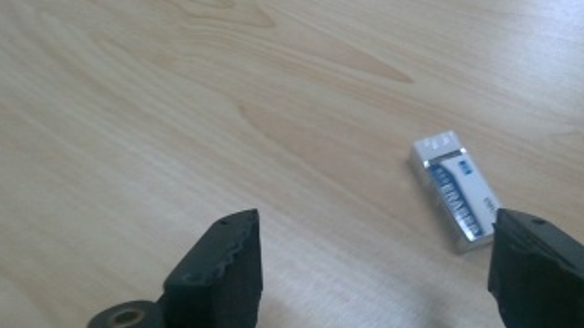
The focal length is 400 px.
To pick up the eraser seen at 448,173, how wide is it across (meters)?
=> Something like 0.019 meters.
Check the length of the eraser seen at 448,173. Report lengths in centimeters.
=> Somewhere around 4.4 centimeters.
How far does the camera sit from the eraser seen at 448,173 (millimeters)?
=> It's roughly 142 millimeters from the lens.
